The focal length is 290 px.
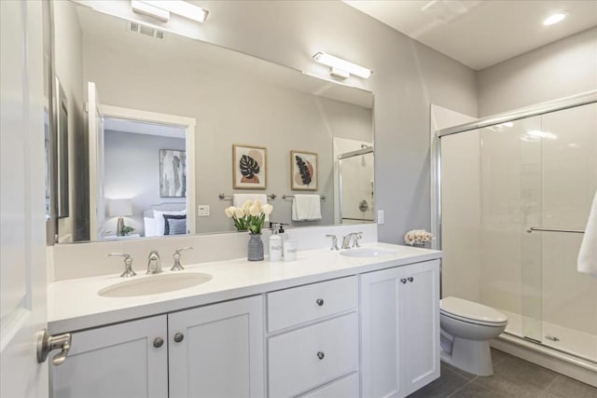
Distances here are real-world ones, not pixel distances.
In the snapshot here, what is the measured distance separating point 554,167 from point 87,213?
3361mm

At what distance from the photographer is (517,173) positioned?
2.63m

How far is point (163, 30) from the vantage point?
4.64 ft

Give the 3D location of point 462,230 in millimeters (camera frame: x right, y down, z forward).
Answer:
(1597, 309, 2791)

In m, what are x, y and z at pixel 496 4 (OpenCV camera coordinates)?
(1.45, -1.43, 2.09)

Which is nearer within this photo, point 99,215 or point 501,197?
point 99,215

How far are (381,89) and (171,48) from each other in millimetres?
1551

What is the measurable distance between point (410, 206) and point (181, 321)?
2.05 m

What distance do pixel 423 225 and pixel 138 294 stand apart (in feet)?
7.37

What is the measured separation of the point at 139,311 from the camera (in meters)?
0.89

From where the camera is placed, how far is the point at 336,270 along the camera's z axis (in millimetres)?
1343

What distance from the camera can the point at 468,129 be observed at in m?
2.52

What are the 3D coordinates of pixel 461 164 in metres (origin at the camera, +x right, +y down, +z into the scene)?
(1.58, -0.33, 2.78)

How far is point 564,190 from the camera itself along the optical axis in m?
2.43

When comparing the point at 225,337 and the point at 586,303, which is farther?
the point at 586,303

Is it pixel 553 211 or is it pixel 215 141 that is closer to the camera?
pixel 215 141

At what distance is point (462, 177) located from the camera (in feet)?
9.18

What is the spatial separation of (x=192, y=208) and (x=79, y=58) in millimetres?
832

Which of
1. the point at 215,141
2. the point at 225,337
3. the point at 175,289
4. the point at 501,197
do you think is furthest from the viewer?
the point at 501,197

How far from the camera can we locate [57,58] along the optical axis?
4.00 ft

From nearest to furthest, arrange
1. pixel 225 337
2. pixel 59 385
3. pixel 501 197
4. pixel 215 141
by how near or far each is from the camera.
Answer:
pixel 59 385 → pixel 225 337 → pixel 215 141 → pixel 501 197

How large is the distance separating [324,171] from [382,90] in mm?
875

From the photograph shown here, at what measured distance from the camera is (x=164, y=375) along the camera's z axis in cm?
92
